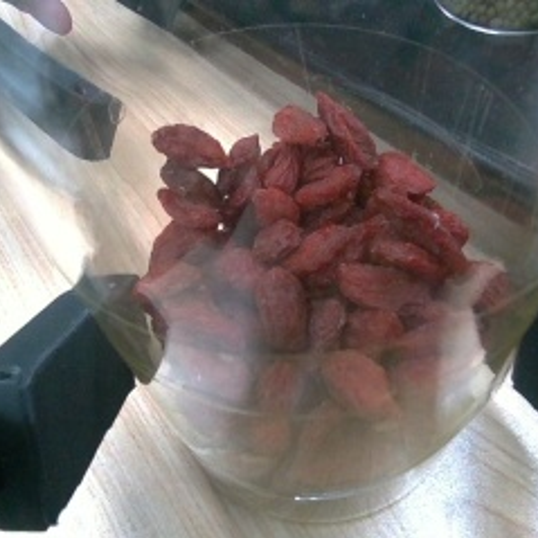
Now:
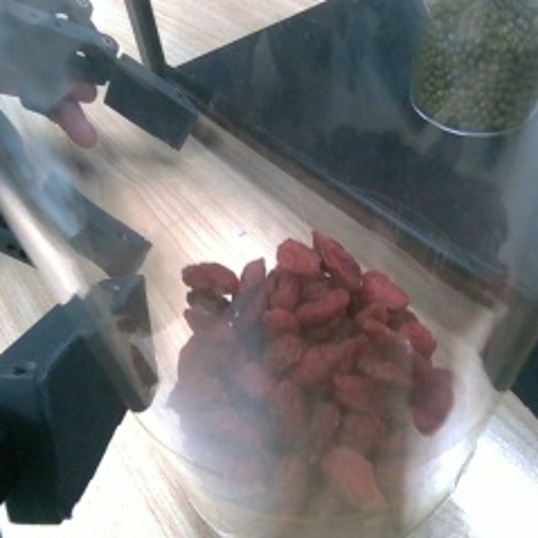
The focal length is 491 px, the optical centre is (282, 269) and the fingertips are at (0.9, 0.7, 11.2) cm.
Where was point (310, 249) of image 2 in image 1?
[314, 117]
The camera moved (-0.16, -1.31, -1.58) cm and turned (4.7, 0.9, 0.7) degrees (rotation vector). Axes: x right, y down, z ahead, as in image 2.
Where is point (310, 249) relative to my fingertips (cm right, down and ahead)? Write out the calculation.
In image 1: (314, 117)
Lens distortion: small
Corrected for the turn = (314, 117) rotated by (-4.7, -0.9, -0.7) degrees = (304, 160)
Shift in y = 160 - 249 = -89 px
Pixels from centre = 160 - 269 = -109 px
Depth = (focal length * move down - pixels from centre * move ahead) / shift = (491 * (-1.31) - (-109) * (-1.58)) / (-89) = (-643.21 - 172.22) / (-89) = -815.43 / (-89) = 9.2 cm
Right of the camera = (x - centre x) * depth / focal length = (310 - 282) * 9.2 / 491 = 0.5 cm
Down from the camera = (y - centre y) * depth / focal length = (249 - 269) * 9.2 / 491 = -0.4 cm
From the fingertips = (right, down, depth) - fingertips = (0.5, -0.4, 9.2) - (0.9, 0.7, 11.2) = (-0.4, -1.1, -2.0) cm
Would the fingertips close on that exact spot? maybe
